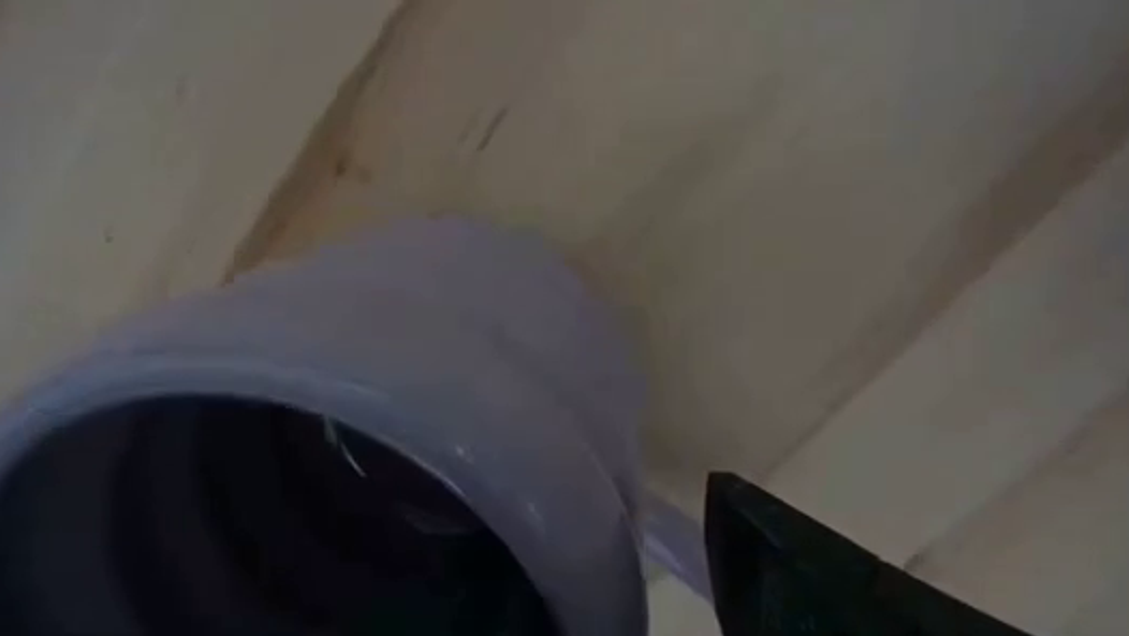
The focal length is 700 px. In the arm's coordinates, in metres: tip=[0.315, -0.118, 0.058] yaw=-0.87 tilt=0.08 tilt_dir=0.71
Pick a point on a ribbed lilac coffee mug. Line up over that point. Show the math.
Ribbed lilac coffee mug: pixel (428, 364)
Spot straight below the gripper: (646, 510)
Gap right in the image ≈ -0.027 m
Gap up in the image ≈ 0.029 m
Image right, in the arm's axes = (cos(yaw), sin(yaw)) = (cos(-0.87), sin(-0.87)) = (0.645, -0.764)
Image up, in the arm's axes = (-sin(yaw), cos(yaw)) = (0.764, 0.645)
Move = gap right × image right + gap up × image up = -0.027 × (0.645, -0.764) + 0.029 × (0.764, 0.645) = (0.005, 0.039) m
Goal = tip + move = (0.315, -0.118) + (0.005, 0.039) = (0.320, -0.079) m
Length of the move = √(0.005² + 0.039²) = 0.039 m
Lined up to begin with (within 0.02 m)? 0.039 ≥ 0.02, so no
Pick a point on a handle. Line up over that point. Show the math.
Handle: pixel (668, 531)
Spot straight below the gripper: (646, 510)
Gap right in the image ≈ 0.013 m
Gap up in the image ≈ -0.037 m
Image right, in the arm's axes = (cos(yaw), sin(yaw)) = (cos(-0.87), sin(-0.87)) = (0.645, -0.764)
Image up, in the arm's axes = (-sin(yaw), cos(yaw)) = (0.764, 0.645)
Move = gap right × image right + gap up × image up = 0.013 × (0.645, -0.764) + (-0.037) × (0.764, 0.645) = (-0.020, -0.034) m
Goal = tip + move = (0.315, -0.118) + (-0.020, -0.034) = (0.295, -0.152) m
Length of the move = √((-0.020)² + (-0.034)²) = 0.039 m
Lined up to begin with (within 0.02 m)? 0.039 ≥ 0.02, so no
